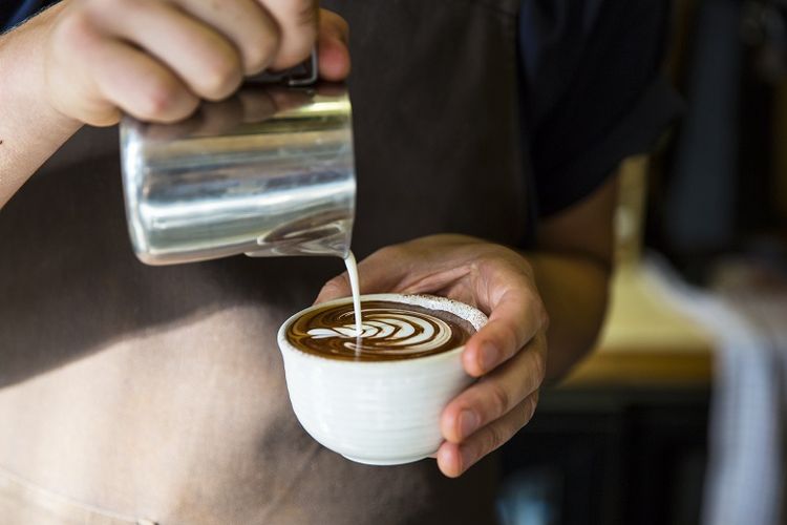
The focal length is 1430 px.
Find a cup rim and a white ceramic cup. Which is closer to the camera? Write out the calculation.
Cup rim: at (395, 297), depth ≈ 73.8 cm
White ceramic cup: at (377, 393), depth ≈ 62.4 cm
Comparison: 62.4 < 73.8
Closer: white ceramic cup
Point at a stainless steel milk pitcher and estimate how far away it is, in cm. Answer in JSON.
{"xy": [242, 177], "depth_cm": 58.4}
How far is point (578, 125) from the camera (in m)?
0.886
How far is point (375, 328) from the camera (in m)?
0.704
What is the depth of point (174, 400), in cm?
72.8
